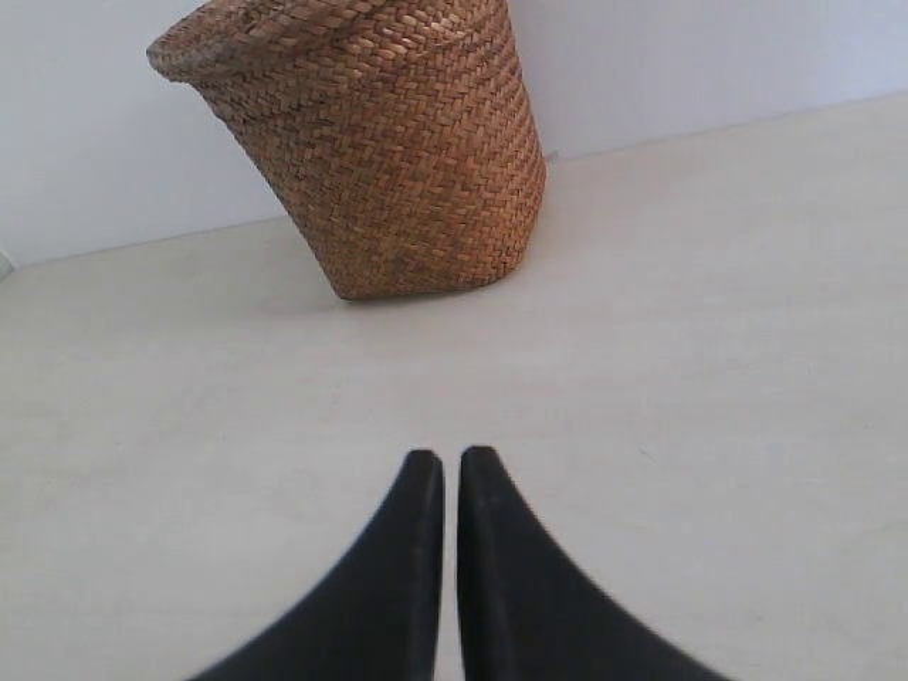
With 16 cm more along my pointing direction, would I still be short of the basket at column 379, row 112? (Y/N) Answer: Y.
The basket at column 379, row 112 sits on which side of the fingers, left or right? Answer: Left.
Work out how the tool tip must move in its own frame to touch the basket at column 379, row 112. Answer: Left: 4.0 cm, up: 3.6 cm, forward: 34.8 cm.
